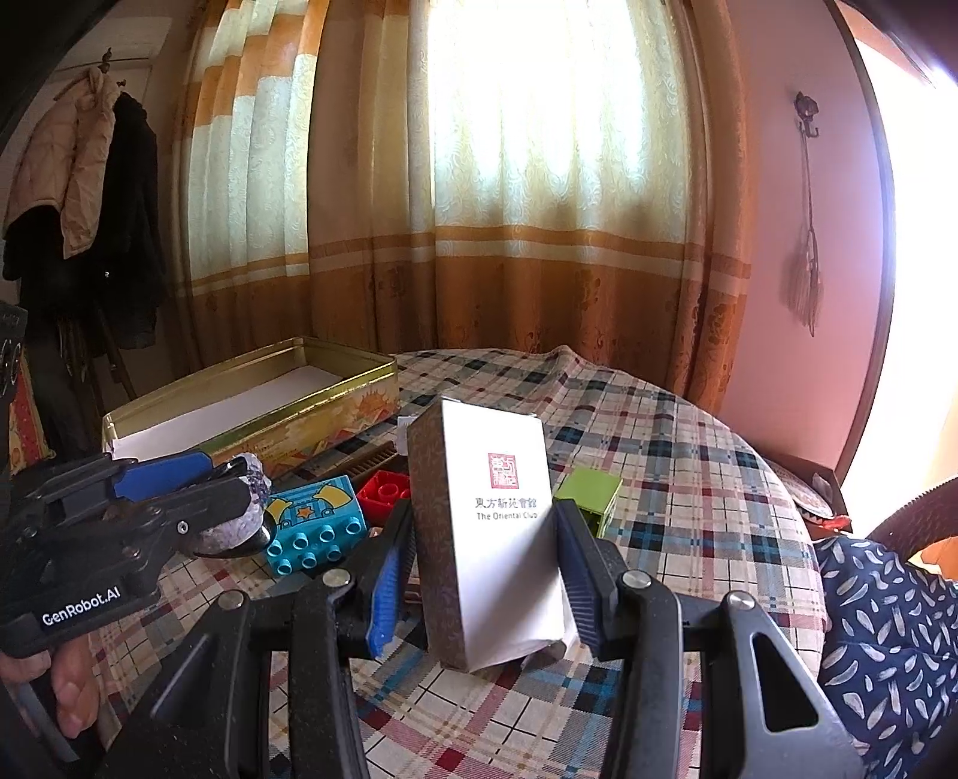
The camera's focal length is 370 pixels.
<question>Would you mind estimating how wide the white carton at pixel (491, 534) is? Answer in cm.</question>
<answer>4.1</answer>
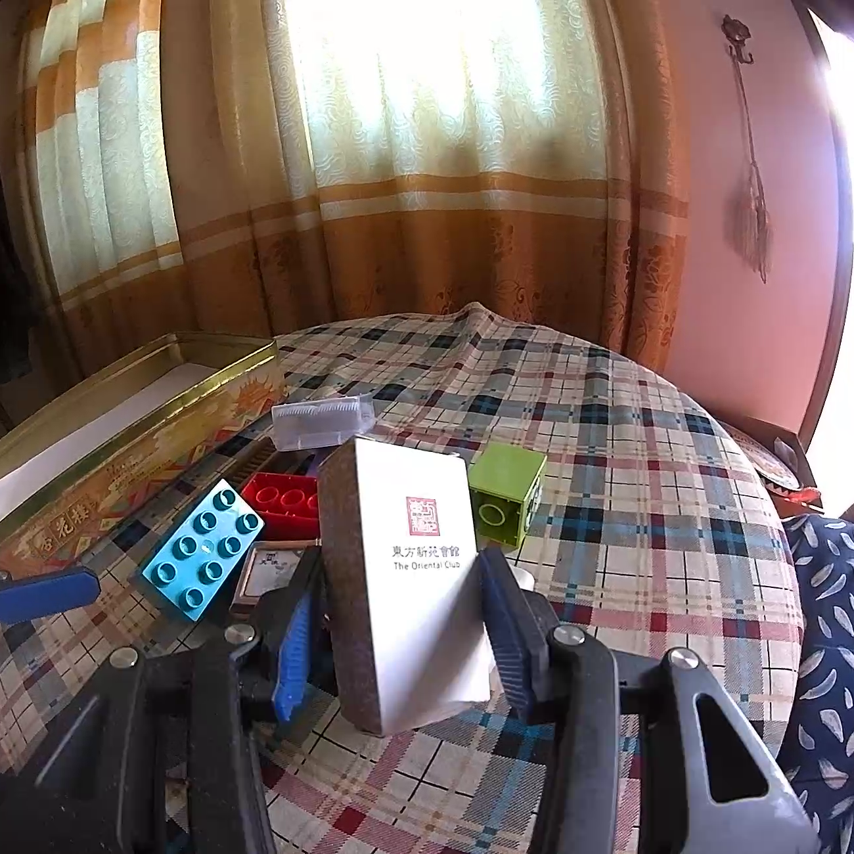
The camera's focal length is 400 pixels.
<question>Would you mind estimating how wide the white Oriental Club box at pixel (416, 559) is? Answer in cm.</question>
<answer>4.2</answer>
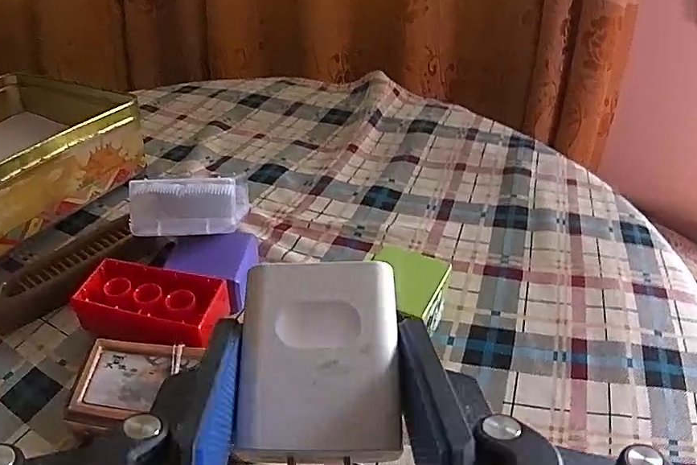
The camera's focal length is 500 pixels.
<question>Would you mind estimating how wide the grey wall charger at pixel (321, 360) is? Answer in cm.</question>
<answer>3.4</answer>
